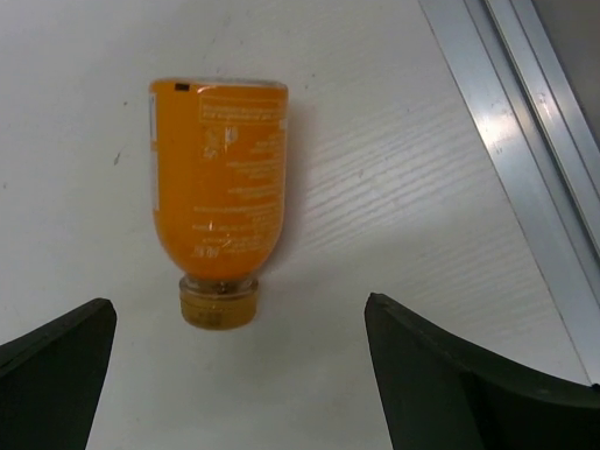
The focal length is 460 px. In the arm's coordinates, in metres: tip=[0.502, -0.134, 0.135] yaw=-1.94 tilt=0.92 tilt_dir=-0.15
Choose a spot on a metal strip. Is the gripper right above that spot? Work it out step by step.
Metal strip: at (500, 120)
Spot straight below the gripper: (302, 284)
Error right in the picture ≈ 0.101 m
Error up in the picture ≈ 0.081 m
Picture right, in the arm's axes = (cos(yaw), sin(yaw)) = (cos(-1.94), sin(-1.94)) = (-0.361, -0.933)
Picture up, in the arm's axes = (-sin(yaw), cos(yaw)) = (0.933, -0.361)
Move = error right × picture right + error up × picture up = 0.101 × (-0.361, -0.933) + 0.081 × (0.933, -0.361) = (0.039, -0.123) m
Goal = tip + move = (0.502, -0.134) + (0.039, -0.123) = (0.541, -0.257) m
Length of the move = √(0.039² + (-0.123)²) = 0.129 m
Lined up (within 0.02 m)? 0.129 ≥ 0.02, so no
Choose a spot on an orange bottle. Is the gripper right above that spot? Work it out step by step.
Orange bottle: at (218, 129)
Spot straight below the gripper: (302, 284)
Error right in the picture ≈ -0.019 m
Error up in the picture ≈ 0.068 m
Picture right, in the arm's axes = (cos(yaw), sin(yaw)) = (cos(-1.94), sin(-1.94)) = (-0.361, -0.933)
Picture up, in the arm's axes = (-sin(yaw), cos(yaw)) = (0.933, -0.361)
Move = error right × picture right + error up × picture up = -0.019 × (-0.361, -0.933) + 0.068 × (0.933, -0.361) = (0.070, -0.007) m
Goal = tip + move = (0.502, -0.134) + (0.070, -0.007) = (0.572, -0.141) m
Length of the move = √(0.070² + (-0.007)²) = 0.070 m
Lined up (within 0.02 m)? 0.070 ≥ 0.02, so no
